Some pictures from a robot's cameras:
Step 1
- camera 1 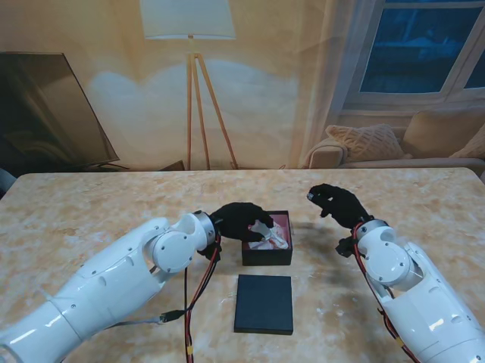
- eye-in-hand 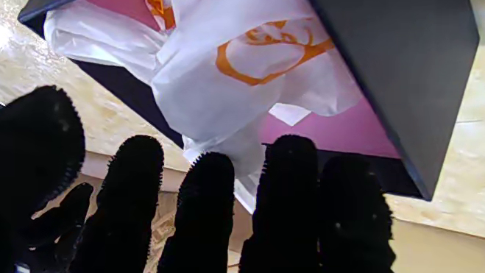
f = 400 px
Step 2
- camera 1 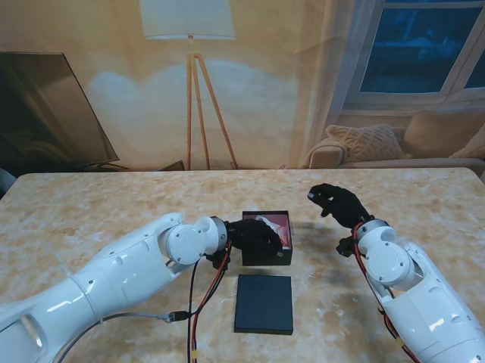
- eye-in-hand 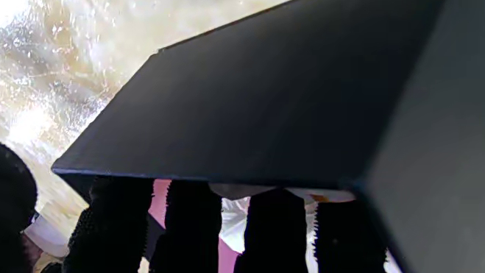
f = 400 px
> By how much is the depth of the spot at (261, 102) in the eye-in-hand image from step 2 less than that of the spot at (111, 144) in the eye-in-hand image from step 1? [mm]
515 mm
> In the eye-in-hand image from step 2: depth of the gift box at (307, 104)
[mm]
92 mm
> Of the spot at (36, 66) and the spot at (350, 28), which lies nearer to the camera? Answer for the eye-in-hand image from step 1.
the spot at (350, 28)
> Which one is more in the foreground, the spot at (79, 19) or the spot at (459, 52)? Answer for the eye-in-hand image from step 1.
the spot at (79, 19)
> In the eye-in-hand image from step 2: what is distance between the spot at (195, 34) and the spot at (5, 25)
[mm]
157 mm
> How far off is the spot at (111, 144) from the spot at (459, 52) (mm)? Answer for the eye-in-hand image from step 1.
528 mm
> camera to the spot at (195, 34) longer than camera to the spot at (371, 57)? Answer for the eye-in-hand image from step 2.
yes
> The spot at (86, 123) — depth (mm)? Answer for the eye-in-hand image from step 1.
569 mm
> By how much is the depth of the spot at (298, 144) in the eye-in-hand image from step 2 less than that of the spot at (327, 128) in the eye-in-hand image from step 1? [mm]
133 mm
